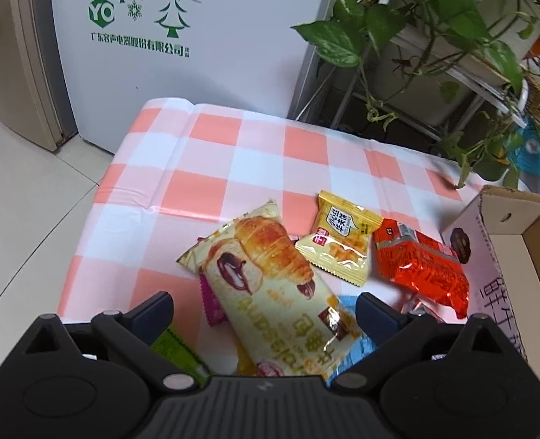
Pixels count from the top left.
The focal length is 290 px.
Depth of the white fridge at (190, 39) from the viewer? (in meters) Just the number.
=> 0.33
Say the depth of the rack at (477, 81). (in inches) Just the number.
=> 11
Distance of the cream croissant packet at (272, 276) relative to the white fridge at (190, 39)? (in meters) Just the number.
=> 0.34
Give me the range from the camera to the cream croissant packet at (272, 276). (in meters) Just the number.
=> 0.17
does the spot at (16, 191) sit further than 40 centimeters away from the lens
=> yes
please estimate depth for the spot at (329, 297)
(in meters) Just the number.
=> 0.16
